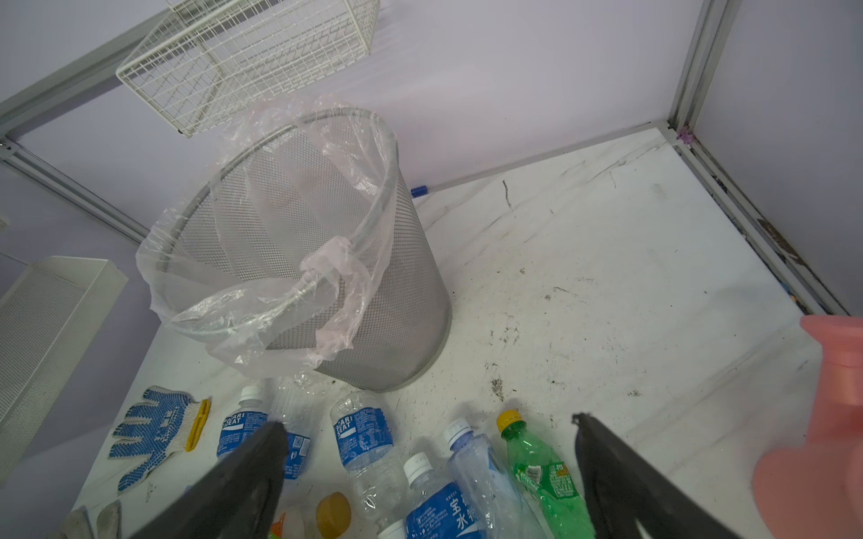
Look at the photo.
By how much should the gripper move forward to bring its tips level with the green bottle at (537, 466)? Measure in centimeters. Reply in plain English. Measured along the approach axis, the fingertips are short of the green bottle at (537, 466) by 12.3 centimeters.
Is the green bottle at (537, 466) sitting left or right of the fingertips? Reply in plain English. Horizontally, the green bottle at (537, 466) is offset from the gripper to the right.
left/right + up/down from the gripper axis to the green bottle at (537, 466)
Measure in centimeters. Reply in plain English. To line the gripper up with the green bottle at (537, 466) in its own frame, it should move 11.5 centimeters to the right and 22.5 centimeters down.
